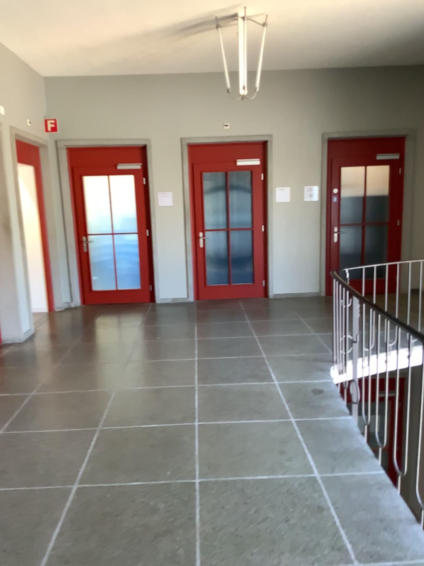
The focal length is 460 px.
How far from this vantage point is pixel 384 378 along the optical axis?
2.69 metres

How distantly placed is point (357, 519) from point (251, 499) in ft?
1.74

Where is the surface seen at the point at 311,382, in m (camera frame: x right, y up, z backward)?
(0.85, -0.89, -3.92)

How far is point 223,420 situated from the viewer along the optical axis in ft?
11.0

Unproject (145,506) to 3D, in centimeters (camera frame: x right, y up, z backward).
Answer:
(-34, -119, -241)

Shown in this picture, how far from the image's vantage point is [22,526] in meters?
2.28

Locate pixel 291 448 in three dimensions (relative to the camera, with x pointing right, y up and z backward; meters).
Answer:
(0.51, -1.08, -2.92)

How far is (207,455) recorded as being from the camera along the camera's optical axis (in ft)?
9.45

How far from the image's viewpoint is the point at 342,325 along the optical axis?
11.4 feet

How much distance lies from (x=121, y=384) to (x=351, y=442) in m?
1.97

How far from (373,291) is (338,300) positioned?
1164mm

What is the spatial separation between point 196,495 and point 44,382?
84.7 inches

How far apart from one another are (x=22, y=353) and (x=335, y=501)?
11.9 ft

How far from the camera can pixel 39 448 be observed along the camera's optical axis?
3.01 metres

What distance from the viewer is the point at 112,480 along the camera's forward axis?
2650 millimetres

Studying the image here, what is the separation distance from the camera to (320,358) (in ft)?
14.7

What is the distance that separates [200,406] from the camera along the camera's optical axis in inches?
140
